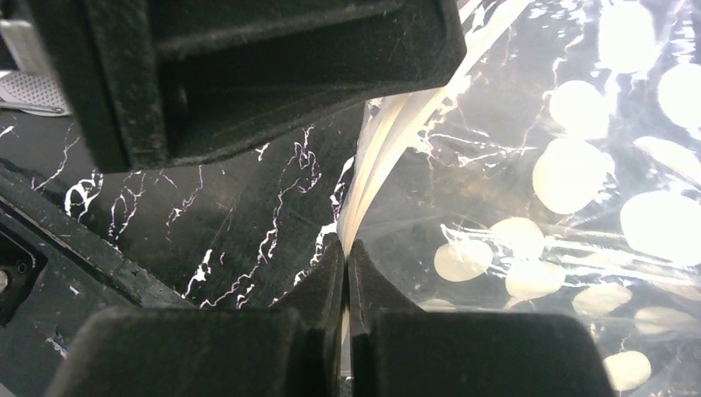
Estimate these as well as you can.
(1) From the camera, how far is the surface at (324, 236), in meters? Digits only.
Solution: 0.263
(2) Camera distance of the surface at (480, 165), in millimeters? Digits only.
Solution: 241
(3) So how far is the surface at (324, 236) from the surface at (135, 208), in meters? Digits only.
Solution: 0.163
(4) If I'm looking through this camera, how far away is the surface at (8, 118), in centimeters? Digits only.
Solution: 32.8
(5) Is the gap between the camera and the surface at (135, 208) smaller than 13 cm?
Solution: no
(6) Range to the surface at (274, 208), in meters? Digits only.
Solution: 0.272
